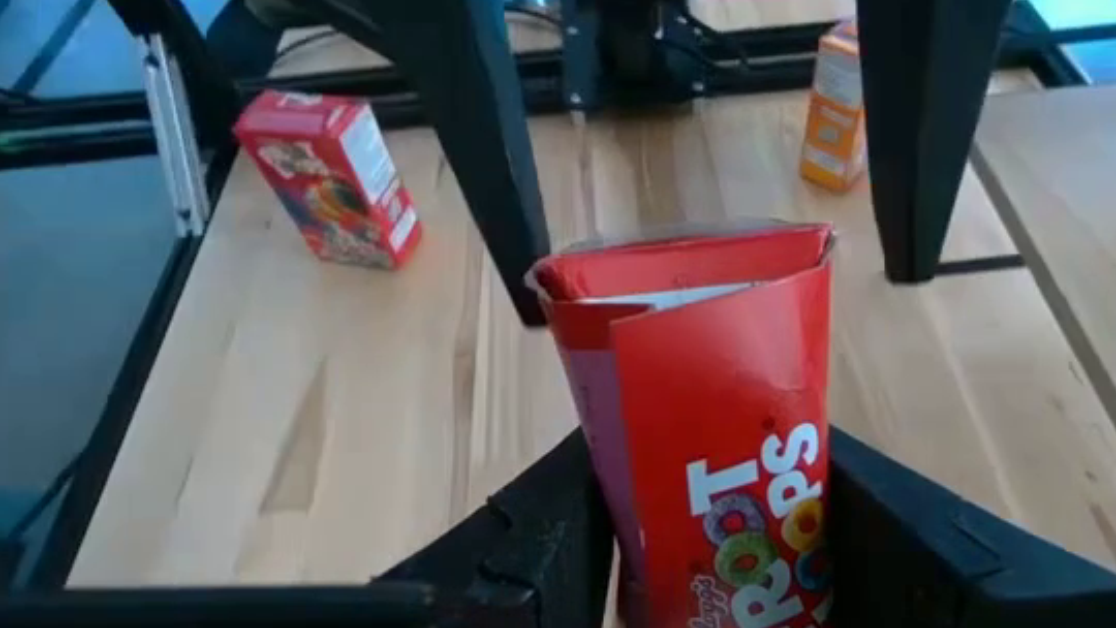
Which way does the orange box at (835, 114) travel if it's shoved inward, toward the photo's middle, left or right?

left

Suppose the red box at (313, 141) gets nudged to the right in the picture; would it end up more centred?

yes

